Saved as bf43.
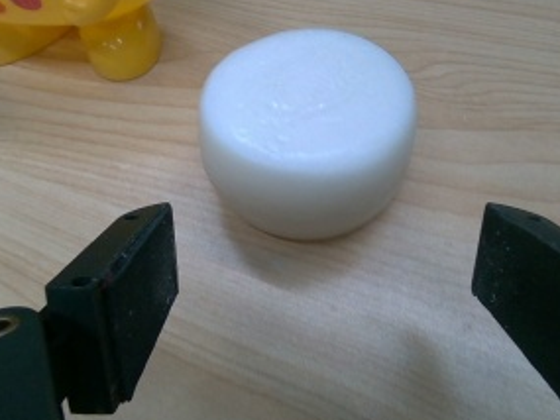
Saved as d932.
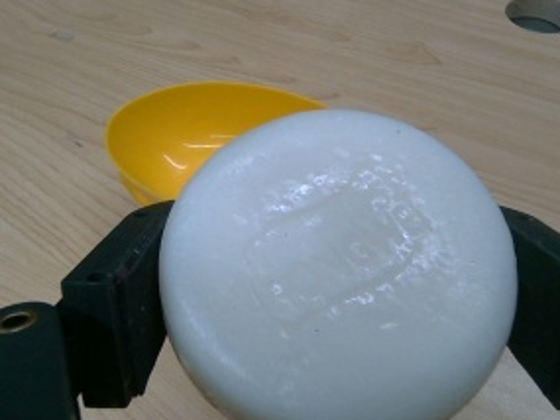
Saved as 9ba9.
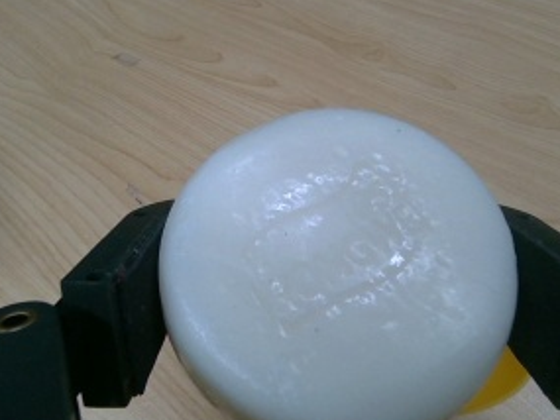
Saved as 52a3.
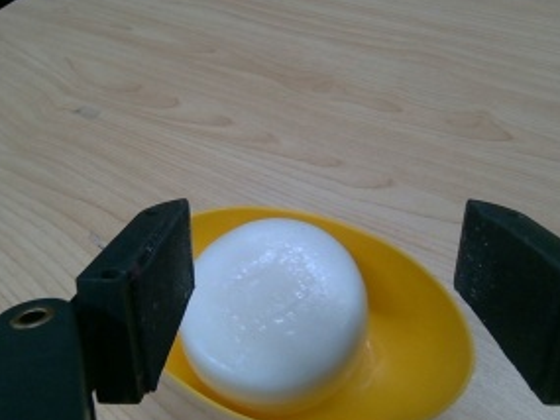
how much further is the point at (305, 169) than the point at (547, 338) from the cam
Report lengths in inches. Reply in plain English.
Depth difference is 7.1 in.
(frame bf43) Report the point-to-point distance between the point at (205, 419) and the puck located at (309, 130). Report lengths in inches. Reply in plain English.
Somewhere around 3.1 in.
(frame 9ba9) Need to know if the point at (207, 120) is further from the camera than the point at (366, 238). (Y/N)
Y.
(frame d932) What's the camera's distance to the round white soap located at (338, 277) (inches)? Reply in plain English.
The round white soap located at (338, 277) sits about 2.7 in away.
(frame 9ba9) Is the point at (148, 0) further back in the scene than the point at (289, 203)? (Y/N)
Y.
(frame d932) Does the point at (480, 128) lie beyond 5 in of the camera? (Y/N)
Y.
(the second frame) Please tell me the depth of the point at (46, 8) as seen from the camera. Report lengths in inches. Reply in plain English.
14.6 in or so.
